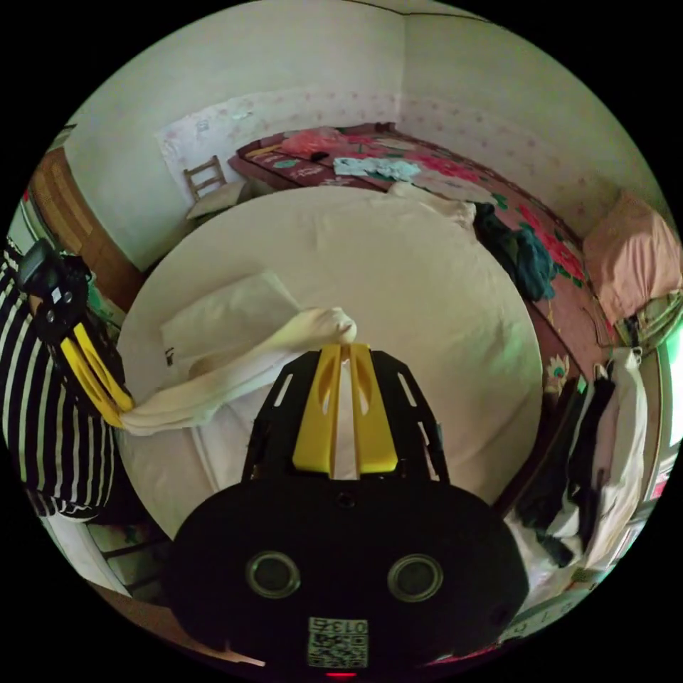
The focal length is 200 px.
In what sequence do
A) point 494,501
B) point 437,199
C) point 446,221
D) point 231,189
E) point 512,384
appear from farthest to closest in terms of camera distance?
point 231,189 → point 437,199 → point 446,221 → point 512,384 → point 494,501

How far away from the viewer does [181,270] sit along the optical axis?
0.388 meters

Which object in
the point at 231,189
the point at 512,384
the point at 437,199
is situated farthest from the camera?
the point at 231,189

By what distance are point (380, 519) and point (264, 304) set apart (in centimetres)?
34.5

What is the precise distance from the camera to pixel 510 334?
0.300m

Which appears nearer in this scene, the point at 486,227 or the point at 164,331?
the point at 164,331

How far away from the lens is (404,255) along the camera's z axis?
0.381 metres

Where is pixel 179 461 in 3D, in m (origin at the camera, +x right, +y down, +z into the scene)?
(-0.261, 0.180, 0.225)

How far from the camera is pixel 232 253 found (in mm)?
399

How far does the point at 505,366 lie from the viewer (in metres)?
0.276

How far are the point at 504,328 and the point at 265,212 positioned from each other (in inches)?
25.98

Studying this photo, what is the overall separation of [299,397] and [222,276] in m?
0.411

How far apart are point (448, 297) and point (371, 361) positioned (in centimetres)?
31.1

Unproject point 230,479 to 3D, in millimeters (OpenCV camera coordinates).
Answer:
(-159, 183, 219)

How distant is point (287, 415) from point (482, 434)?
297mm

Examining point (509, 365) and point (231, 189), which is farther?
point (231, 189)

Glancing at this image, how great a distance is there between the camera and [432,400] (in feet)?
0.863

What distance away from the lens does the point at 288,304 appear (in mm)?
328

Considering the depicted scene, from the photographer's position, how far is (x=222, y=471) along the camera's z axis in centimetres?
22.3

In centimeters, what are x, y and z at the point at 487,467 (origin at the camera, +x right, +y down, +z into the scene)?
(21.2, 17.5, 21.6)

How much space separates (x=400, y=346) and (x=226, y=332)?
28.8 centimetres

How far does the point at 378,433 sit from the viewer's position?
0.068m

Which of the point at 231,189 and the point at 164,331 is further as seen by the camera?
the point at 231,189
